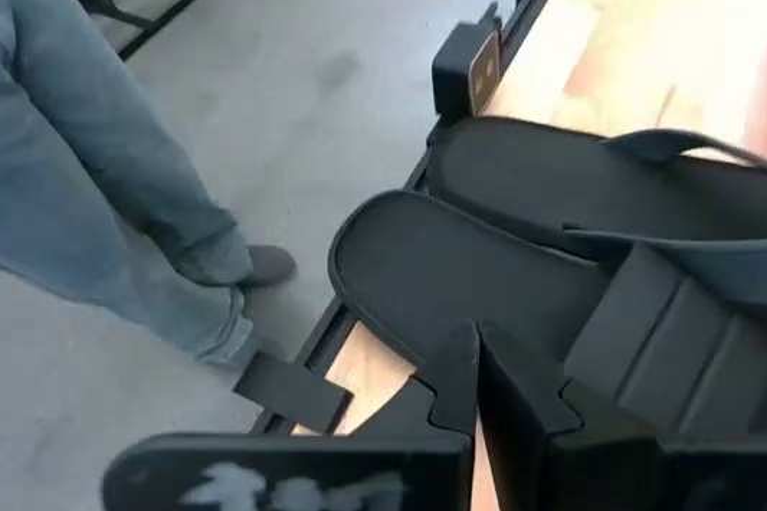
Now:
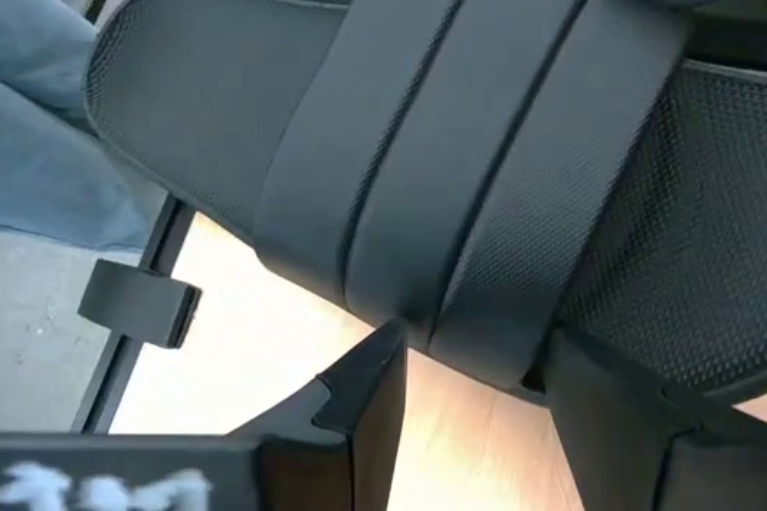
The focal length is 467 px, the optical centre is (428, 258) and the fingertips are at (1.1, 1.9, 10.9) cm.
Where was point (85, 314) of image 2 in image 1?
[239, 391]
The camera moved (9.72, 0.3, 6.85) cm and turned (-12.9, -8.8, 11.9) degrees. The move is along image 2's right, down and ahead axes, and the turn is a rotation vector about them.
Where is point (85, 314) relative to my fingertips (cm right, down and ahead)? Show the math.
Match in image 1: (239, 391)
Lens distortion: small
Corrected for the turn = (239, 391) rotated by (12.9, 8.8, -11.9) degrees = (342, 305)
Disparity in x = 342 - 85 = 257 px
Pixels from centre = 342 - 428 = -86 px
Depth = (focal length × move right - pixels from centre × move ahead) / disparity = (467 × 9.72 - (-86) × 6.85) / 257 = (4539.24 - (-589.1)) / 257 = 5128.34 / 257 = 20.0 cm
Right of the camera ≈ -14.9 cm
Down from the camera ≈ 2.4 cm
Offset = (right, down, depth) - fingertips = (-14.9, 2.4, 20.0) - (1.1, 1.9, 10.9) = (-16.0, 0.5, 9.1) cm
Would the fingertips close on that exact spot? no
